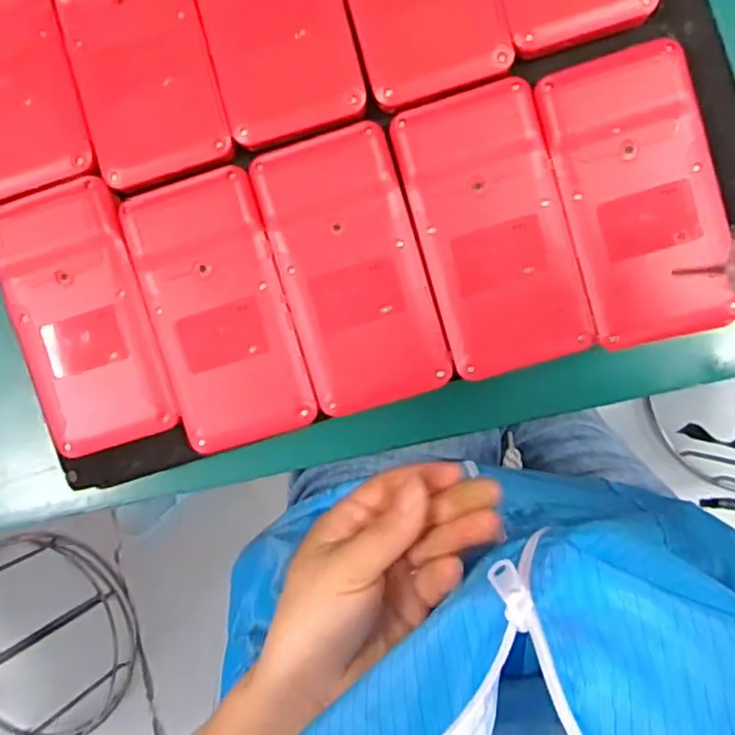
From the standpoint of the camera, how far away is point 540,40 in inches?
11.24

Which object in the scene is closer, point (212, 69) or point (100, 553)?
point (212, 69)

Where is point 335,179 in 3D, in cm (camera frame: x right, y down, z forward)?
(-1.4, -8.2, 29.2)

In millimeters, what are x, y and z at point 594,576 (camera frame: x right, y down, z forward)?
(79, 73, 231)

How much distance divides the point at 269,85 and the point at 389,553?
0.714 ft

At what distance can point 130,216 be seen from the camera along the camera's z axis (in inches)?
11.83

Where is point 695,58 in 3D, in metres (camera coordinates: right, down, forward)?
(0.142, -0.134, 0.288)

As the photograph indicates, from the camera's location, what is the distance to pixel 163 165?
11.90 inches

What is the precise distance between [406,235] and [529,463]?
0.965ft

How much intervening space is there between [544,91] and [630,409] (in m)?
0.911

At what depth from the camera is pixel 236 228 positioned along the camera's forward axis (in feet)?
0.972

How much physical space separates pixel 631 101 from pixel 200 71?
0.186m

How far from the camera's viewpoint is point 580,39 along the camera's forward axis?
0.939 feet

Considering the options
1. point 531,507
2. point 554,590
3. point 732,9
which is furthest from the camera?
point 531,507

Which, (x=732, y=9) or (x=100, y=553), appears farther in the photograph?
(x=100, y=553)

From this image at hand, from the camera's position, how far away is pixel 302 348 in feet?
0.976

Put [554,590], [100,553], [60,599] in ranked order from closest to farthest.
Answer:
1. [554,590]
2. [100,553]
3. [60,599]

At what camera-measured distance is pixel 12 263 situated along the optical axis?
303mm

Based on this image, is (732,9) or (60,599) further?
(60,599)

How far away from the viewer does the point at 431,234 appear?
290mm

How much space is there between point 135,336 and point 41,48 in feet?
0.450

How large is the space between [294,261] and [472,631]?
6.59 inches

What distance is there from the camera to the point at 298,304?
0.970 feet
